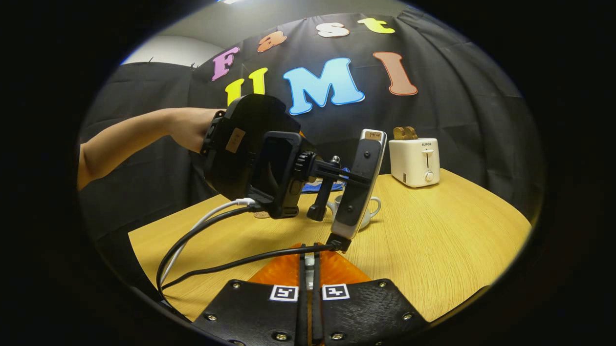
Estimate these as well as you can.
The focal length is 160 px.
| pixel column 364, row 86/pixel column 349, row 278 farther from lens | Pixel column 364, row 86. |
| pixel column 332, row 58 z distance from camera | 552 millimetres. |
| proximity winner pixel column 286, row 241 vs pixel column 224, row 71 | Pixel column 286, row 241. |
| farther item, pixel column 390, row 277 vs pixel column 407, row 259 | Pixel column 407, row 259. |
